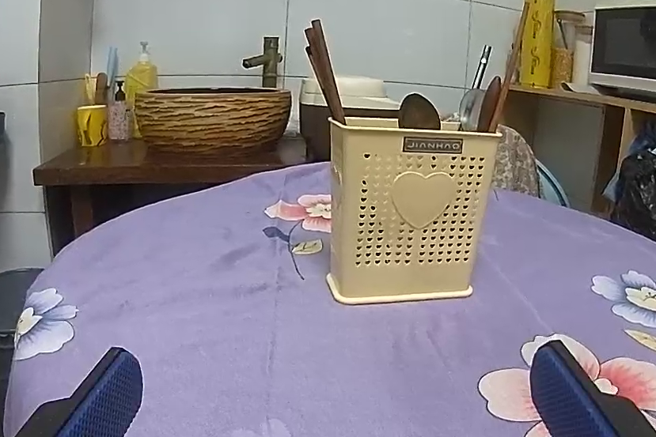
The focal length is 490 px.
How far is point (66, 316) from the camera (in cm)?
34.9
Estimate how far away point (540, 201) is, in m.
0.762
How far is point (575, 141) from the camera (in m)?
1.385
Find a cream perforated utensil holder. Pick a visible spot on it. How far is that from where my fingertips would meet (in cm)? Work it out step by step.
Where the fingertips would meet: pixel (335, 337), depth ≈ 13.1 cm
Cream perforated utensil holder: pixel (407, 191), depth ≈ 39.6 cm
Ahead = object depth - fingertip depth = 39.6 - 13.1 = 26.5 cm
Right of the fingertips ≈ 5.8 cm
Down from the fingertips ≈ -5.0 cm
Distance = sqrt(ahead^2 + right^2 + down^2) = sqrt(26.5^2 + 5.8^2 + (-5.0)^2) = 27.6 cm
